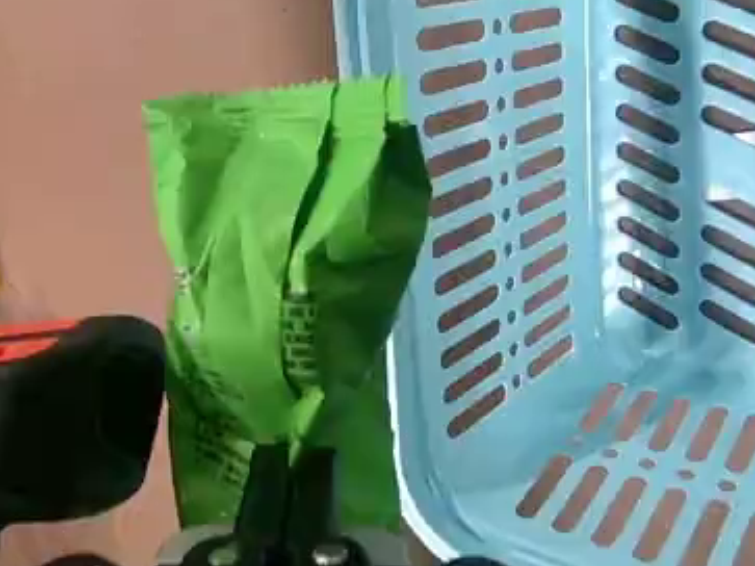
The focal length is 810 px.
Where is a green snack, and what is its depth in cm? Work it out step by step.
Position in the image: (292, 190)
Opposite edges: (169, 320), (395, 302)
Size in pixels = sqrt((395 - 169)^2 + (320 - 302)^2) = 227 px
Real size ≈ 4.2 cm
Depth = focal length * real size / size in pixels = 810 * 4.2 / 227 = 15.0 cm
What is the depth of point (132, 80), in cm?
72.8
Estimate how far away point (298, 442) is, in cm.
14.0
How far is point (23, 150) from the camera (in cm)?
88.2
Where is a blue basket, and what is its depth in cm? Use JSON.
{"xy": [685, 13], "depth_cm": 41.6}
